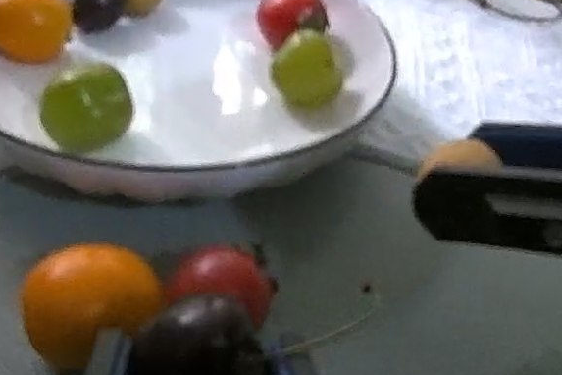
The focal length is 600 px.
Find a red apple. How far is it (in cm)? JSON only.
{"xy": [290, 10], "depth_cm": 24.5}
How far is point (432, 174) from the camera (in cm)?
13.3
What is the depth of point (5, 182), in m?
0.207
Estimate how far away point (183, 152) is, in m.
0.213
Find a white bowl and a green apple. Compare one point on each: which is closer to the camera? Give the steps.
White bowl: pixel (214, 130), depth: about 22.3 cm
Green apple: pixel (83, 107), depth: about 19.2 cm
Compare the depths: 19.2 < 22.3
Answer: green apple
